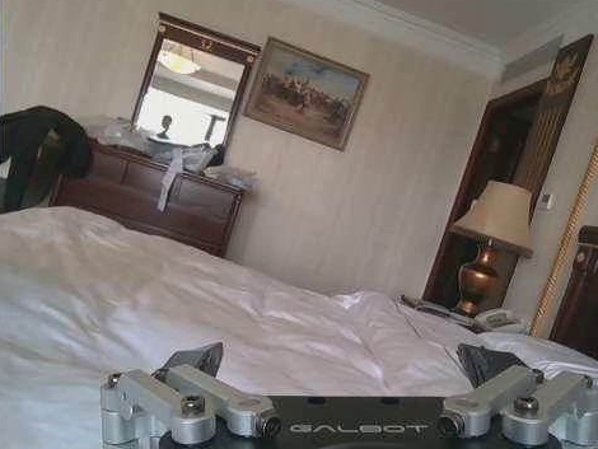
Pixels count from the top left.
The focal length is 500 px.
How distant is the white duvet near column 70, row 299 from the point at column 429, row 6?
3.49 metres.
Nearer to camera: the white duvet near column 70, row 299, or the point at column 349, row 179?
The white duvet near column 70, row 299.
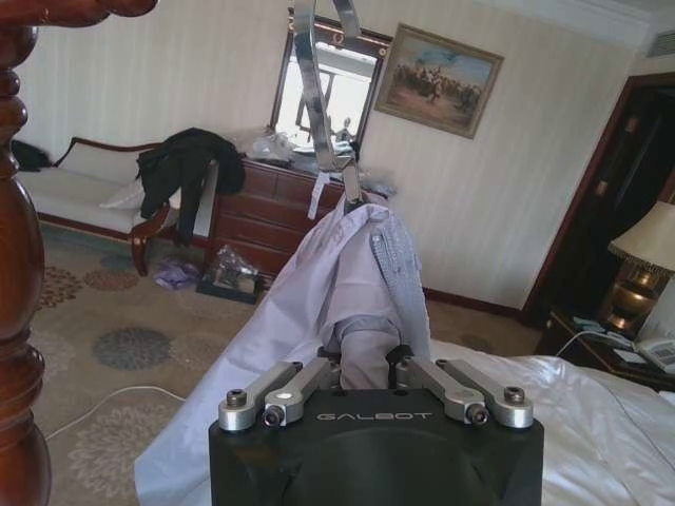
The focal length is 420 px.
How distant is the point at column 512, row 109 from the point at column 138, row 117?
2.87 metres.
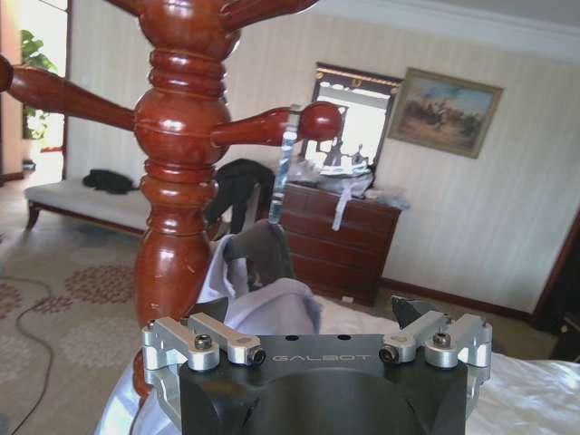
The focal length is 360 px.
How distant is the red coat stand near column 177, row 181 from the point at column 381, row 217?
2.75 metres.
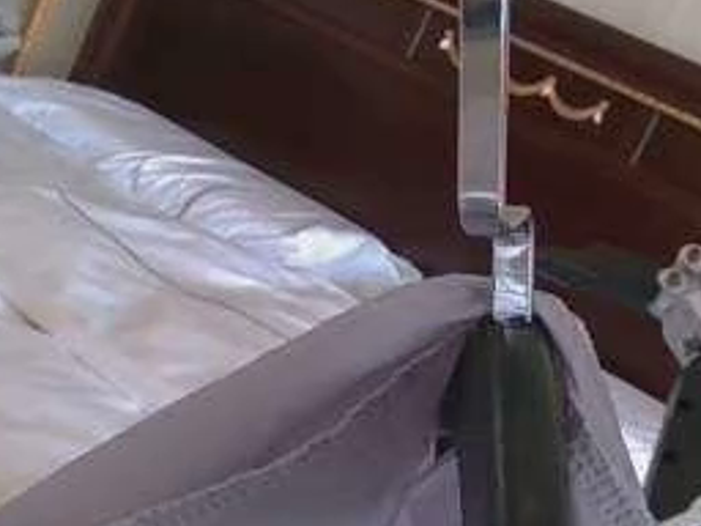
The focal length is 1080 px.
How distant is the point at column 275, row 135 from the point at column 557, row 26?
0.61 metres.
